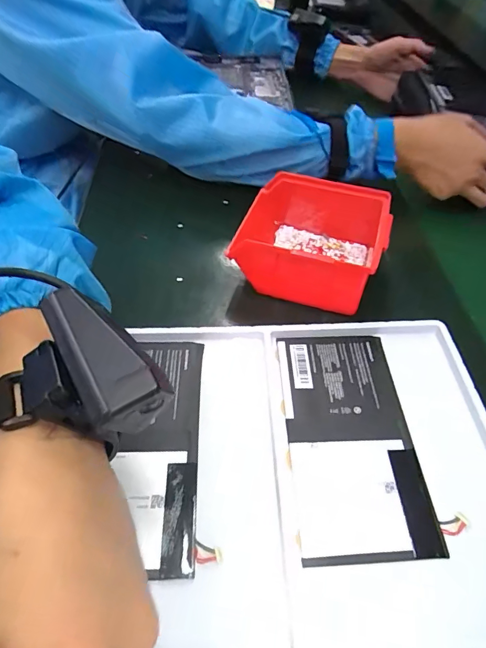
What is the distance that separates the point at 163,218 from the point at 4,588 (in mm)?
409

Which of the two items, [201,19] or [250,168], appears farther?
[201,19]

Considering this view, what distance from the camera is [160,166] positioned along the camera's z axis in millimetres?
529

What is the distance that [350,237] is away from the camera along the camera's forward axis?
45.0cm

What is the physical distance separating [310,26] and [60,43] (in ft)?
1.536

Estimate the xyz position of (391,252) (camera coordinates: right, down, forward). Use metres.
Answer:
(0.211, -0.102, 0.579)

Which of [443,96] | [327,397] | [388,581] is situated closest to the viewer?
[388,581]

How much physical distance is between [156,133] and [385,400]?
0.370 metres

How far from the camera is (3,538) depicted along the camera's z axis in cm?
15.4

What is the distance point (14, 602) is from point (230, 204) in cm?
43.5

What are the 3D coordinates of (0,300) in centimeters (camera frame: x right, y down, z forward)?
(-13.5, -1.3, 23.4)

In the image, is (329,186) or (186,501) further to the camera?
(329,186)

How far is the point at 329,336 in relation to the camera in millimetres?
360

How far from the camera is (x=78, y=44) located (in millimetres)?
427

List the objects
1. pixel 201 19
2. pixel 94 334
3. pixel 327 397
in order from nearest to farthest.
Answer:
pixel 94 334 → pixel 327 397 → pixel 201 19

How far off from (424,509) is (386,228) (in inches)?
9.07

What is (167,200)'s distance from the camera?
0.493 metres

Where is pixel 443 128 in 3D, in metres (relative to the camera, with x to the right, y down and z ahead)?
(0.221, -0.215, 0.446)

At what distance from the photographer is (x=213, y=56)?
2.458 feet

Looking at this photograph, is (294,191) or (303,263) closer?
(303,263)

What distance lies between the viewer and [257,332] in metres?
0.359

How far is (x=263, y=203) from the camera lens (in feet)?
1.440

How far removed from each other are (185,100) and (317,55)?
38.9cm
